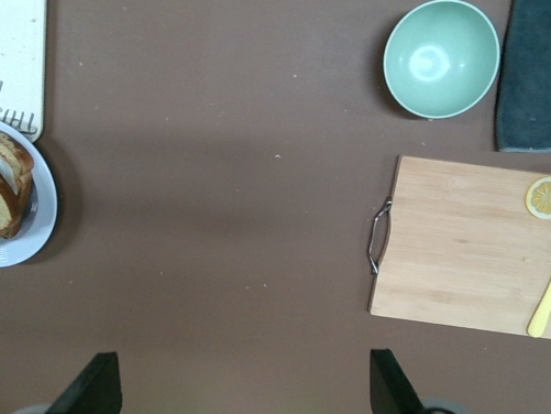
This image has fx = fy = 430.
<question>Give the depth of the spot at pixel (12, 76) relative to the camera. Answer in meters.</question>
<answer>That's 0.572 m.</answer>
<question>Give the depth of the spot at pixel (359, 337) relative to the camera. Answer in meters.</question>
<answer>That's 0.649 m.</answer>
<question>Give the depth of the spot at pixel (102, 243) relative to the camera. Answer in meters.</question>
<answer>That's 0.631 m.</answer>
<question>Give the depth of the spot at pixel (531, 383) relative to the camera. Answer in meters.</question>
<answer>That's 0.654 m.</answer>
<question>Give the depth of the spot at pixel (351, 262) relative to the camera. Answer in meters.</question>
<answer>That's 0.619 m.</answer>
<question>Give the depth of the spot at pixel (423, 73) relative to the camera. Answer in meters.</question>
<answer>That's 0.541 m.</answer>
